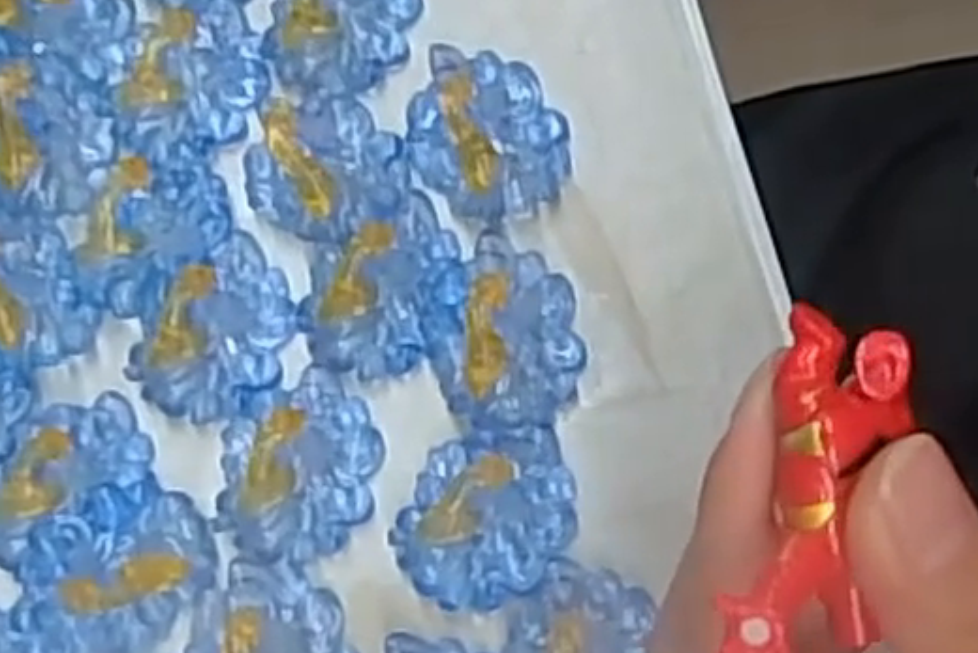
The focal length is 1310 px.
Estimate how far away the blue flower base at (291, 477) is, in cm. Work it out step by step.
Edges: (309, 369), (309, 562)
Real size ≈ 3.7 cm
Size in pixels = 562 - 369 = 193 px
Depth = focal length · real size / size in pixels = 1310 · 3.7 / 193 = 25.1 cm
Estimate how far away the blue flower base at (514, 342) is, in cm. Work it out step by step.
Edges: (494, 233), (494, 428)
Real size ≈ 3.8 cm
Size in pixels = 428 - 233 = 195 px
Depth = focal length · real size / size in pixels = 1310 · 3.8 / 195 = 25.5 cm
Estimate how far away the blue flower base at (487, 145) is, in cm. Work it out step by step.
Edges: (490, 51), (490, 225)
Real size ≈ 3.5 cm
Size in pixels = 225 - 51 = 174 px
Depth = focal length · real size / size in pixels = 1310 · 3.5 / 174 = 26.4 cm
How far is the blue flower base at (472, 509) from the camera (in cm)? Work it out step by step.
Edges: (392, 529), (578, 529)
Real size ≈ 3.5 cm
Size in pixels = 578 - 392 = 186 px
Depth = focal length · real size / size in pixels = 1310 · 3.5 / 186 = 24.7 cm
